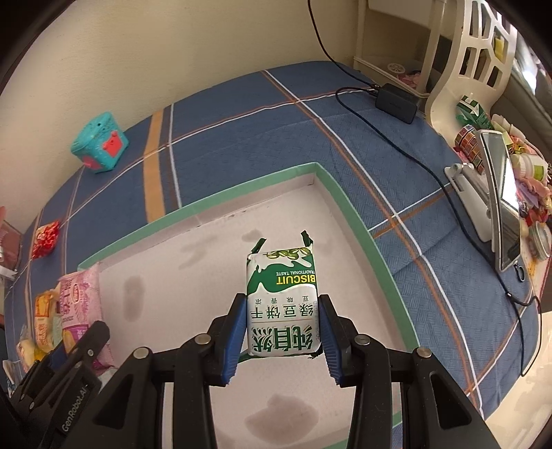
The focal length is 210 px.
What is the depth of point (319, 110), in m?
0.255
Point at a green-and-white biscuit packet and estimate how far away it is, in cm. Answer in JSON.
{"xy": [282, 298], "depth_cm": 10.7}
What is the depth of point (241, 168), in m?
0.219
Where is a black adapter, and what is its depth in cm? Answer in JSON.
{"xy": [393, 100], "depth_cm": 22.9}
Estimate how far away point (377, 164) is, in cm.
21.2
